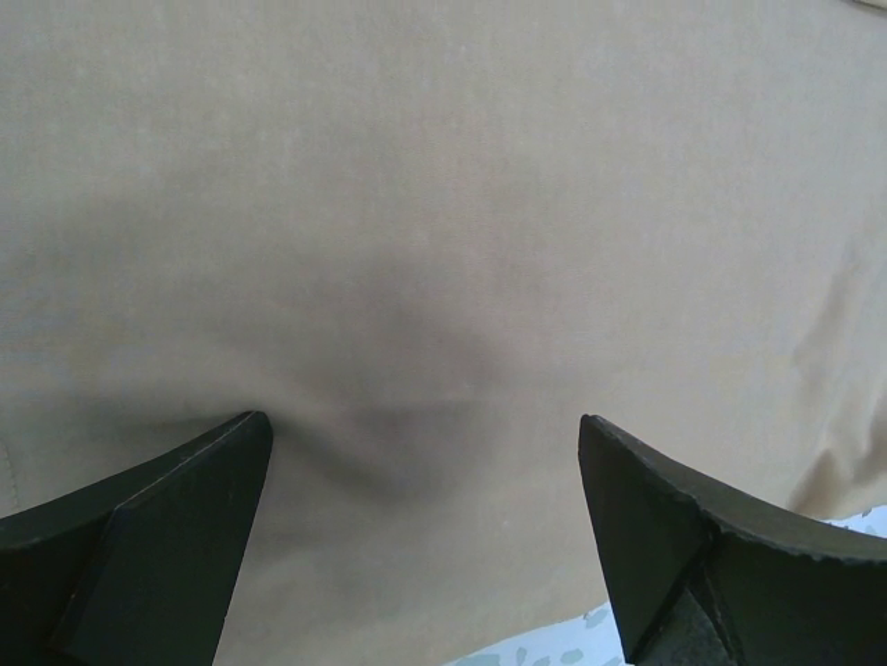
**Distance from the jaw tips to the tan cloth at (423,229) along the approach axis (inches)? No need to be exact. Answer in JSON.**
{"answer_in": 2}

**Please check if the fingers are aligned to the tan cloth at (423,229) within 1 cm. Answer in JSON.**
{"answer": false}

